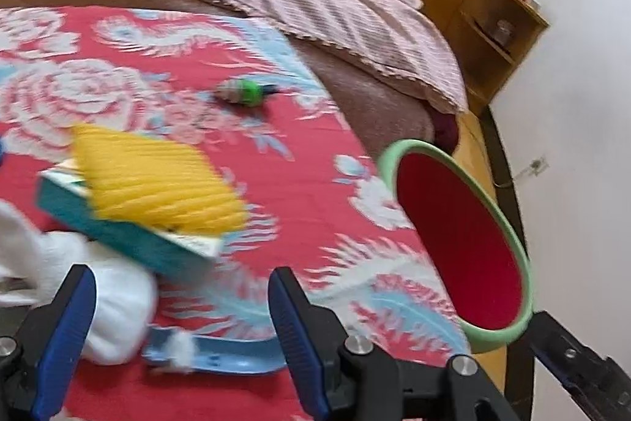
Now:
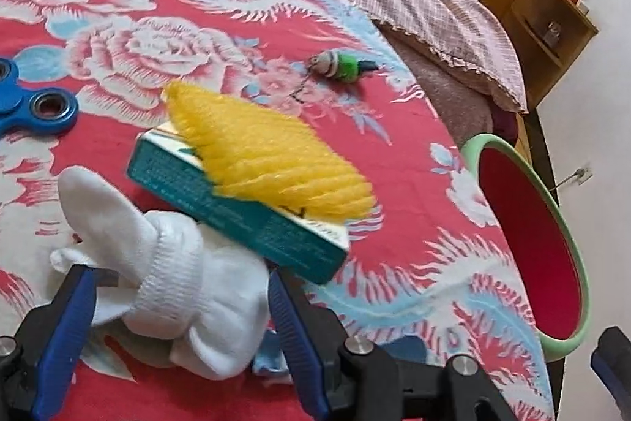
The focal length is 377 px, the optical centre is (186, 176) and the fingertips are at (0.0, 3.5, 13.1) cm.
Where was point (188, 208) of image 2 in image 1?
[84, 228]
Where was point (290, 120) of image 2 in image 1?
[179, 148]
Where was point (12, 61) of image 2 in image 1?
out of view
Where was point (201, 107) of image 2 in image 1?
[90, 146]
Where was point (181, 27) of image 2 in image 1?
[97, 68]
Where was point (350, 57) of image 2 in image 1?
[252, 83]
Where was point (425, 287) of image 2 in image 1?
[321, 289]
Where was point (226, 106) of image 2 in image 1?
[118, 142]
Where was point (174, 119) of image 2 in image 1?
[73, 156]
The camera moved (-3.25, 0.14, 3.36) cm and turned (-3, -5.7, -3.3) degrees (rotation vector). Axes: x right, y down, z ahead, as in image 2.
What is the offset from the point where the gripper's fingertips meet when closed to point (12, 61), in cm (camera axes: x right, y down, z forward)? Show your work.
Same point in image 1: out of view, so can't triangulate
Depth by eye ≈ 19.0 cm
Right of the camera ≈ -9.8 cm
Down from the camera ≈ -6.5 cm
From the fingertips = (right, down, depth) − fingertips = (-9.8, -6.5, 19.0) − (0.0, 3.5, 13.1) = (-9.8, -10.0, 5.9) cm
Between the fingers? no
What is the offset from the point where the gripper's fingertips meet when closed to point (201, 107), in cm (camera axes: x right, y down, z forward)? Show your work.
Same point in image 1: (90, 146)
Lens distortion: small
Without the rotation = (90, 146) rotated by (3, 5.7, 3.3) degrees = (131, 122)
Shift in x = 131 − 201 = -70 px
Pixels from centre = 131 − 186 = -55 px
Depth = (focal length × move right − pixels from centre × move ahead) ÷ shift = (377 × (-3.25) − (-55) × 3.36) ÷ (-70) = (-1225.25 − (-184.8)) ÷ (-70) = -1040.45 ÷ (-70) = 14.9 cm
Right of the camera = (x − centre x) × depth ÷ focal length = (201 − 186) × 14.9 ÷ 377 = 0.6 cm
Down from the camera = (y − centre y) × depth ÷ focal length = (107 − 176) × 14.9 ÷ 377 = -2.7 cm
From the fingertips = (right, down, depth) − fingertips = (0.6, -2.7, 14.9) − (0.0, 3.5, 13.1) = (0.6, -6.2, 1.8) cm
Between the fingers? no
